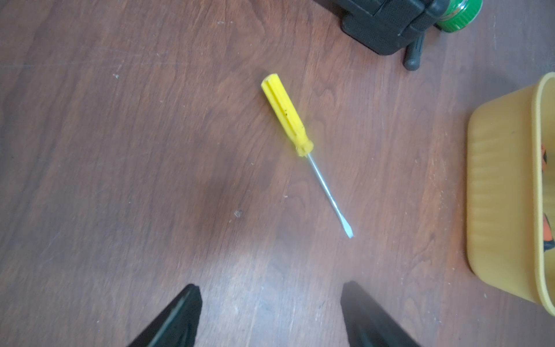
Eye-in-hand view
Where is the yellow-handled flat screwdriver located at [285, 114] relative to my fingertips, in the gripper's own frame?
1.0 centimeters right, 5.8 centimeters up and 10.8 centimeters forward
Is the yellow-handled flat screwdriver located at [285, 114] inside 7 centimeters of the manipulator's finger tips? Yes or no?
no
